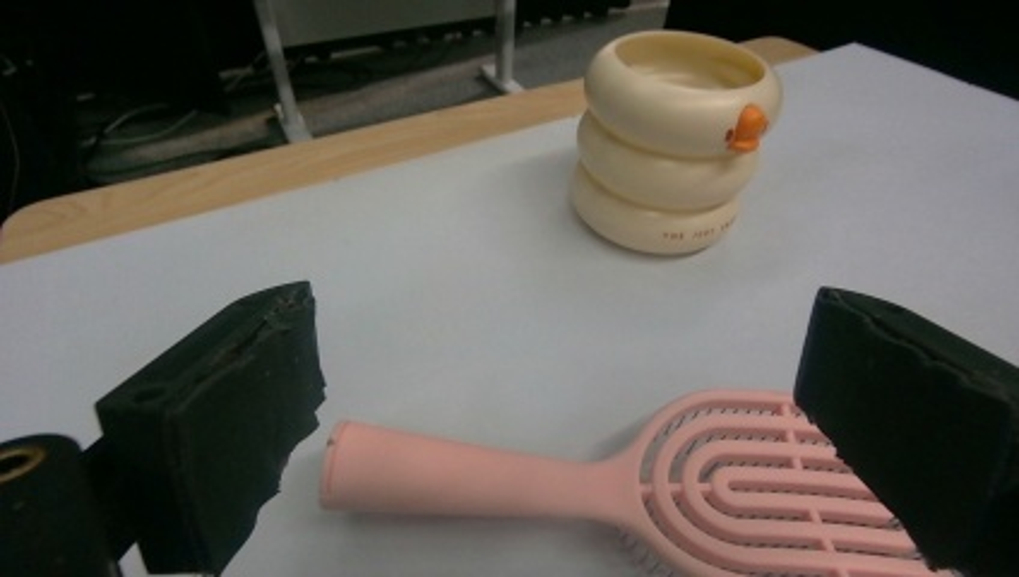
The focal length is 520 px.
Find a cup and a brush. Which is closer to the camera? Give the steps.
Cup: pixel (674, 135), depth ≈ 25.2 cm
Brush: pixel (505, 477), depth ≈ 18.1 cm
Depths: 18.1 < 25.2
Closer: brush
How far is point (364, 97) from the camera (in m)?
1.788
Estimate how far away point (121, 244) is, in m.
0.297
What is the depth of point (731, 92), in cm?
24.4
